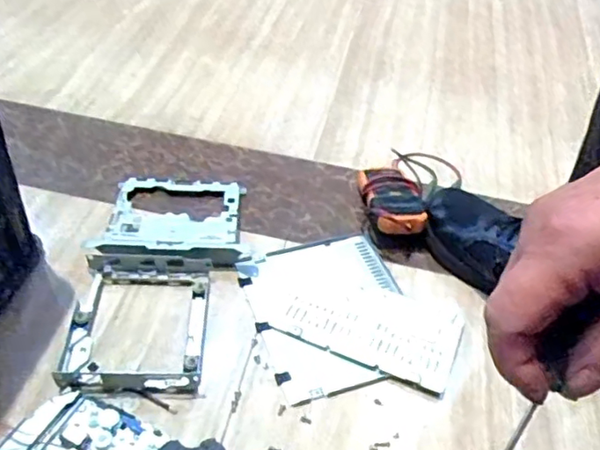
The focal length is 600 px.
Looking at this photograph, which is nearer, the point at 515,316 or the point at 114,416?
the point at 515,316

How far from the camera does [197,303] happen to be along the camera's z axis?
609 mm

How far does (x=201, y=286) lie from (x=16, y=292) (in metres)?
0.18

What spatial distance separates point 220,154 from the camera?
2.606 feet

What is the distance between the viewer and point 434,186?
2.571 ft

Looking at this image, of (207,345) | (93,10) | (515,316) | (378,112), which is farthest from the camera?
(93,10)

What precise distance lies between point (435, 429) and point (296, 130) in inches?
18.21

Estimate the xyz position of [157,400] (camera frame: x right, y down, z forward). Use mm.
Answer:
(-128, 158, 539)

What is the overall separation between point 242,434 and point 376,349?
0.511 feet

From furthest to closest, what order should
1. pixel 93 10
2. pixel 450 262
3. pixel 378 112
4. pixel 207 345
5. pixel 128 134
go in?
pixel 93 10, pixel 378 112, pixel 128 134, pixel 450 262, pixel 207 345

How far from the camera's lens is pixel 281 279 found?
647 millimetres

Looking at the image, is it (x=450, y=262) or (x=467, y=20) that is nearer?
(x=450, y=262)

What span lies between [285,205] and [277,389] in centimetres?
25.5

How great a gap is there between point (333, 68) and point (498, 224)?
0.47 meters

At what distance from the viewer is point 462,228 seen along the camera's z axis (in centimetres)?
64.8

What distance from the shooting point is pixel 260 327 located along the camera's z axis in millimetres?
599

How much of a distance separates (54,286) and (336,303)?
0.29m

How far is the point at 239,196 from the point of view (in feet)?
2.38

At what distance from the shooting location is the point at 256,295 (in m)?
0.63

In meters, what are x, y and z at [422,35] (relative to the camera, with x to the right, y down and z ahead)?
(0.229, -0.354, 1.115)

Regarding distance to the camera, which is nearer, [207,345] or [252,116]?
[207,345]

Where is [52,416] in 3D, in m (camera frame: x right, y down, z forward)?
(-0.210, 0.162, 0.508)

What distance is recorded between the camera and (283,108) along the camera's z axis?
2.880ft
